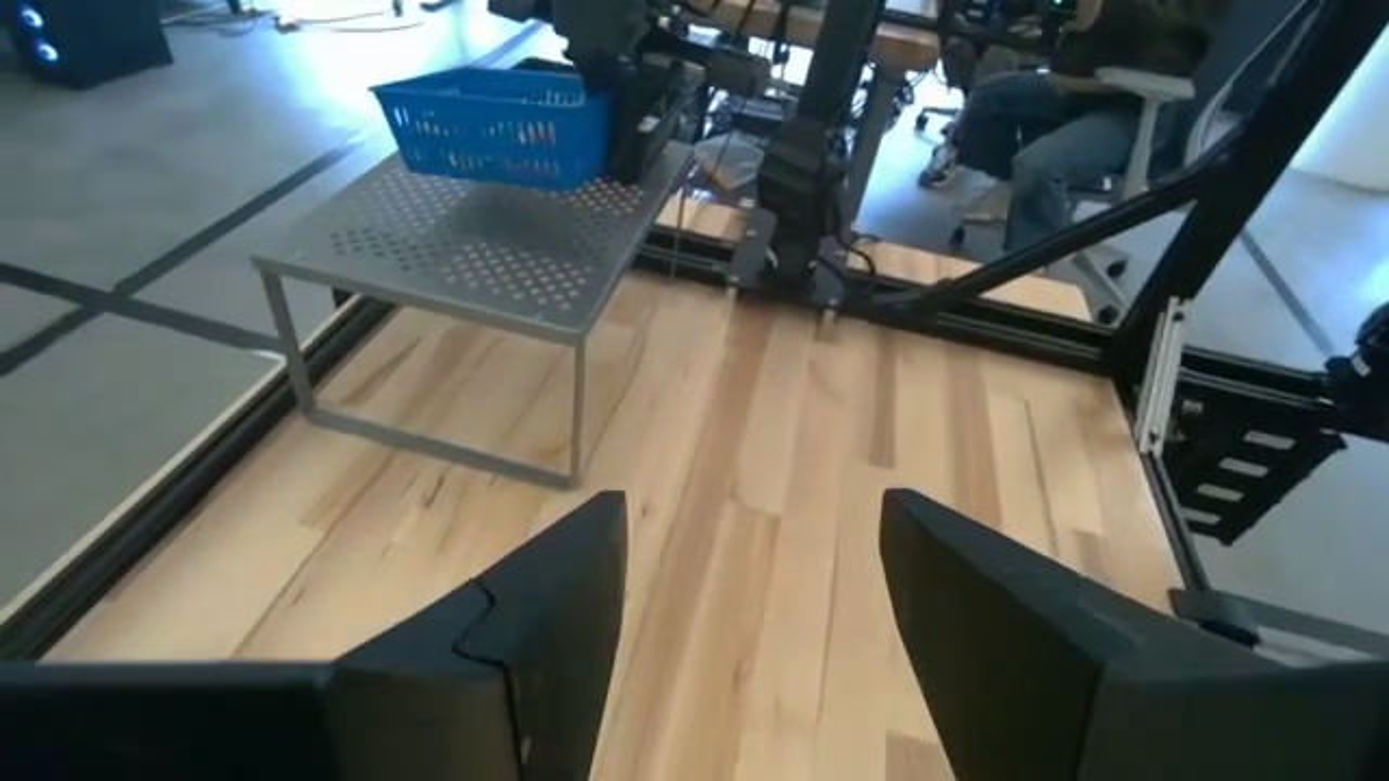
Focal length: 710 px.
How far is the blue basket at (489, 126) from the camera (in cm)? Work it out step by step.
Actual size ≈ 14.5 cm
Edges: (387, 121), (606, 134)
Size in the image = √((606 − 387)² + (134 − 121)²) = 219 px
Distance from the camera = focal length × actual size ÷ size in the image = 710 × 14.5 ÷ 219 = 47.0 cm
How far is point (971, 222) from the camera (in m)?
2.688
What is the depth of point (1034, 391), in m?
0.706
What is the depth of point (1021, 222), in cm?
209.1
